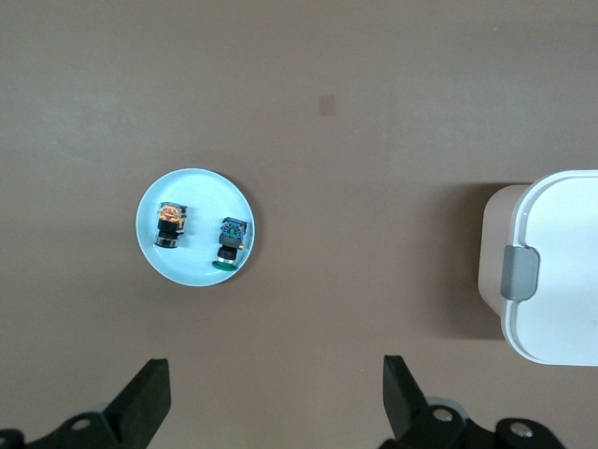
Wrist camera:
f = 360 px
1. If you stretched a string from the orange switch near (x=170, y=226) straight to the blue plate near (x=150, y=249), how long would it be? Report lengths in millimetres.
60 millimetres
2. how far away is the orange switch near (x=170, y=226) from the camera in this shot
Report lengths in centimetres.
54.6 centimetres
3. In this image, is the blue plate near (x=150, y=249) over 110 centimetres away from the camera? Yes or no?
no
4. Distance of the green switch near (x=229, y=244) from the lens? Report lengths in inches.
21.5 inches
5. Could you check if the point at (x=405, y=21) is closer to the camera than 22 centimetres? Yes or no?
no
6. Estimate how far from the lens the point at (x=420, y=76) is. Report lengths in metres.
0.532 metres
